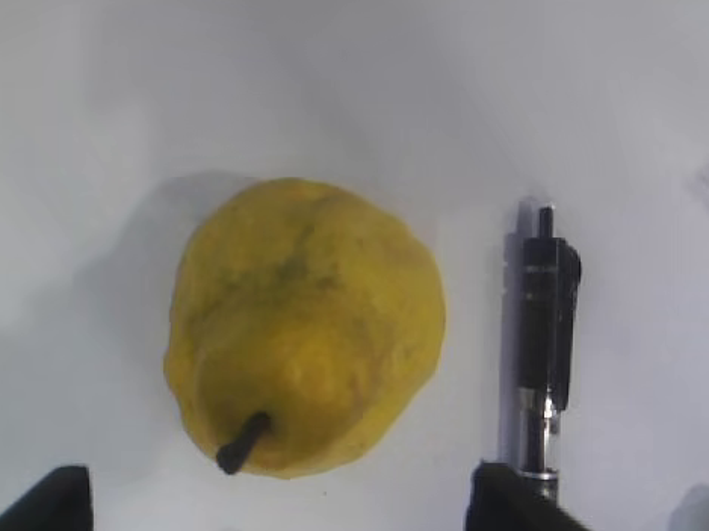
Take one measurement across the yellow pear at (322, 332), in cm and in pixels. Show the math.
Actual size ≈ 6.3 cm
Edge pixels: (172, 314), (440, 347)
Size in pixels = √((440 - 172)² + (347 - 314)²) = 270 px
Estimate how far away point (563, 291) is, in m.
0.208
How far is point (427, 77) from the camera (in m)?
0.215
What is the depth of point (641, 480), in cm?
22.0
